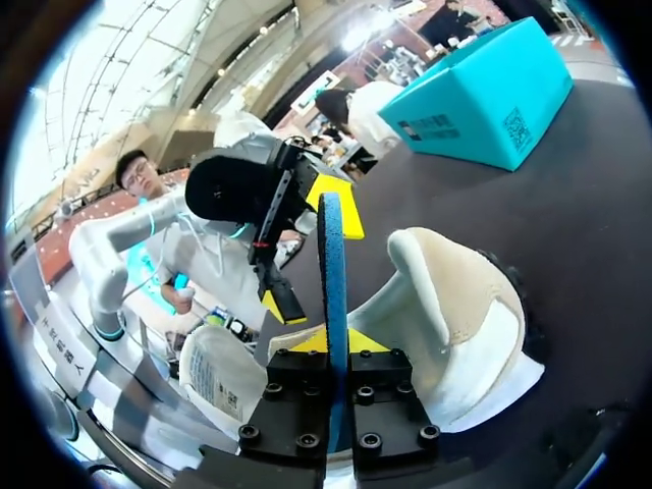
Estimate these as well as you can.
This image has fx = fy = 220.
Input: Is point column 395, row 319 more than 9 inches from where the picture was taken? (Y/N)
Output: N.
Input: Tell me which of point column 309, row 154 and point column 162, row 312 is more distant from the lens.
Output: Point column 162, row 312.
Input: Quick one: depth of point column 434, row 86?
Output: Roughly 7.1 inches.
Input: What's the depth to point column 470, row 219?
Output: Roughly 8.4 inches.
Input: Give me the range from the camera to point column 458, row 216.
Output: Roughly 9.1 inches.
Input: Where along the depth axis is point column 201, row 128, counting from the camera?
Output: Roughly 174.8 inches.
